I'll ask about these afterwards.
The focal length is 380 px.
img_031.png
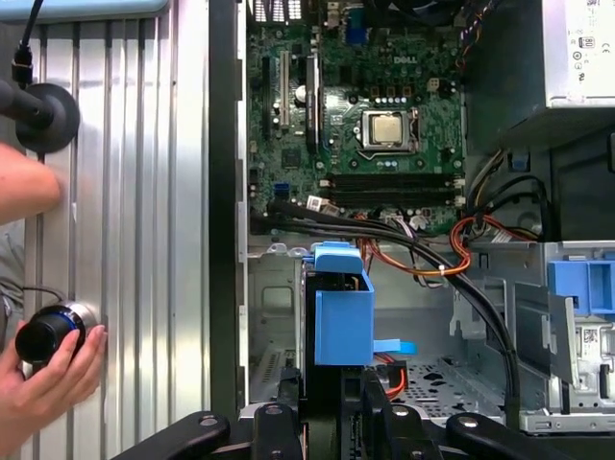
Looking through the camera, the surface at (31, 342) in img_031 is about 15.6 inches away.
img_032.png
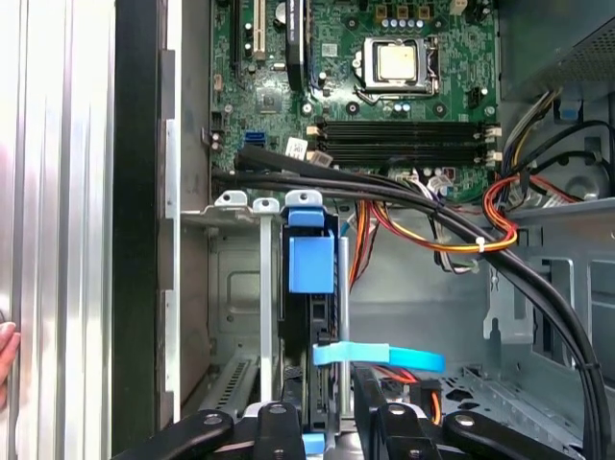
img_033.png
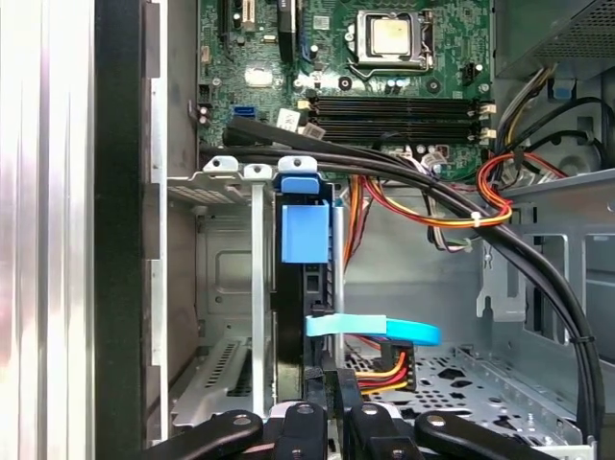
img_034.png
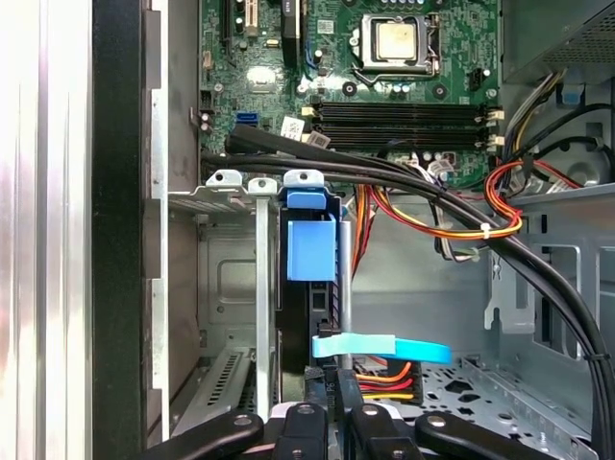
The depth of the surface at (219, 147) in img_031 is 10.8 inches.
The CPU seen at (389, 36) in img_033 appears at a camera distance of 12.2 inches.
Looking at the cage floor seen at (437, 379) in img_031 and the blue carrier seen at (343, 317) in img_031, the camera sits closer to the blue carrier.
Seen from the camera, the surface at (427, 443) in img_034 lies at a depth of 3.9 inches.
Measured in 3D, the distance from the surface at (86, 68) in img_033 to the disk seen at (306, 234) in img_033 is 11.0 inches.
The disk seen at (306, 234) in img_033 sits 6.7 inches from the camera.
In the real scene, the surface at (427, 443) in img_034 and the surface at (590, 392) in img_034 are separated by 7.2 inches, point to point.
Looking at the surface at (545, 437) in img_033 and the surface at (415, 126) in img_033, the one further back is the surface at (415, 126) in img_033.
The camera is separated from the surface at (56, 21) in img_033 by 12.5 inches.
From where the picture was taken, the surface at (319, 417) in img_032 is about 7.1 inches away.
